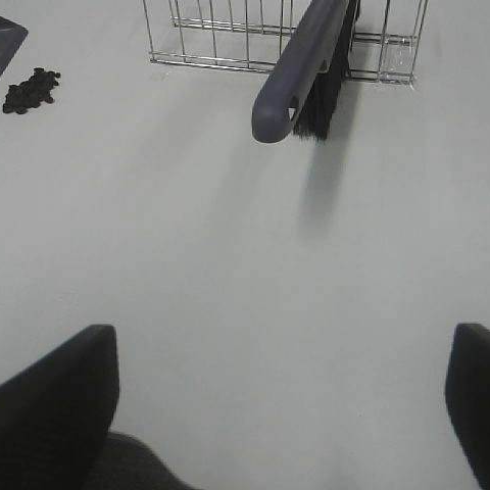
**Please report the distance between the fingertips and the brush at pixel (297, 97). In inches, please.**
10.3 inches

